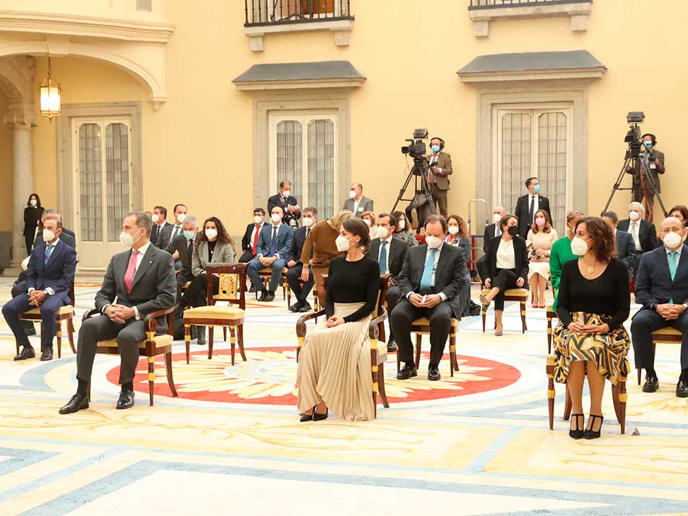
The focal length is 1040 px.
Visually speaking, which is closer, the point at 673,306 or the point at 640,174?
the point at 673,306

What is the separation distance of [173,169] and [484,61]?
549 cm

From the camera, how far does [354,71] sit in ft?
52.3

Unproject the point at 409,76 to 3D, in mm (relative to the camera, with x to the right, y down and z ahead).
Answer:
(991, -2755, 15808)

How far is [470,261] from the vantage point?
14578mm

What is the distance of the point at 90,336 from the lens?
6.72 metres

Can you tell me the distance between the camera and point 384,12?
15.9m

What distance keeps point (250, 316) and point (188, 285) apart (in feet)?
5.59

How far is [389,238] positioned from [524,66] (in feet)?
21.7

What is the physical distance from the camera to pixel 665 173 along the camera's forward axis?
1460 centimetres

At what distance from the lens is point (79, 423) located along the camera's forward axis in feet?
20.4

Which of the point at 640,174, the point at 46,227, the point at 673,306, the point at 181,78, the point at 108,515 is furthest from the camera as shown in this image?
the point at 181,78

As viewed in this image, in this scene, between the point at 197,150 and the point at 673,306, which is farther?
the point at 197,150

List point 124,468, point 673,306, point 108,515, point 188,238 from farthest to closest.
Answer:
1. point 188,238
2. point 673,306
3. point 124,468
4. point 108,515

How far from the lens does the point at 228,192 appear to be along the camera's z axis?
55.9ft

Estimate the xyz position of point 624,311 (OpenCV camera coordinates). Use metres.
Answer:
(1.59, 0.30, 5.87)

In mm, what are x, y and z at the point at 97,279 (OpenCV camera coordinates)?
(-4132, 358, 17590)

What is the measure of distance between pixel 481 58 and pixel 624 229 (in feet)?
12.4

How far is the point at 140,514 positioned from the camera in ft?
14.3

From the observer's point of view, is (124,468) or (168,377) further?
(168,377)

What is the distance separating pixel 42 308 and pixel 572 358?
4.87 meters

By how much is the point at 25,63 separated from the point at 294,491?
48.9 ft

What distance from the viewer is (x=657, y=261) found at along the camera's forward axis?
7.28 m
